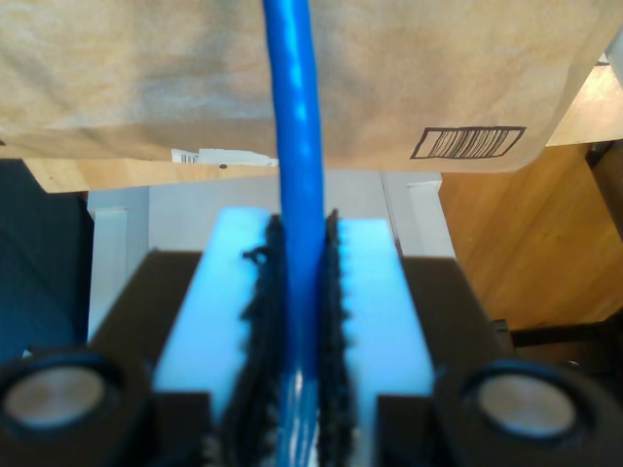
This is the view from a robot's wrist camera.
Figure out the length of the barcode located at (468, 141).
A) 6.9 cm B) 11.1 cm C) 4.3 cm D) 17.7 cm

A

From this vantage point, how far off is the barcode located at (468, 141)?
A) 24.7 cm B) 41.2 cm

B

